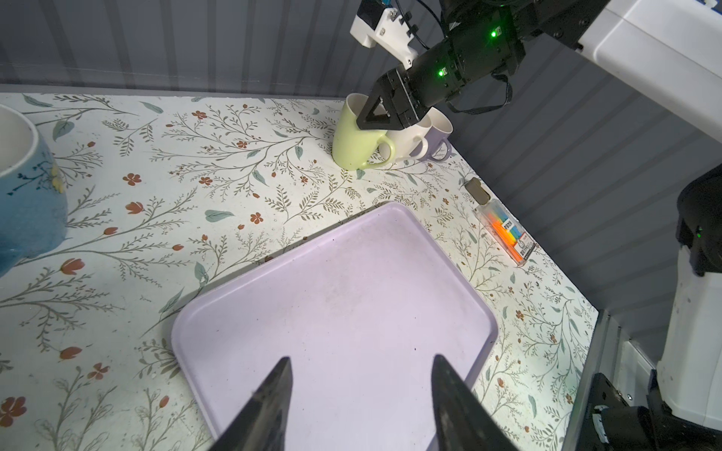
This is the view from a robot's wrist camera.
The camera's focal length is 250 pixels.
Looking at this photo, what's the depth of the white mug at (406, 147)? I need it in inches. Approximately 19.7 in.
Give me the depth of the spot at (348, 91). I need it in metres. It's about 0.645 m away.
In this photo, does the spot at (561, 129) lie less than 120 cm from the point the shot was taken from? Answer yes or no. yes
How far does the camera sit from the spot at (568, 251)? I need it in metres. It's about 0.628 m away.
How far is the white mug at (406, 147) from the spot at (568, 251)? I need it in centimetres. Roughly 48.8 cm.
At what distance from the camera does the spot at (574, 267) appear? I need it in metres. 0.628 m or so.
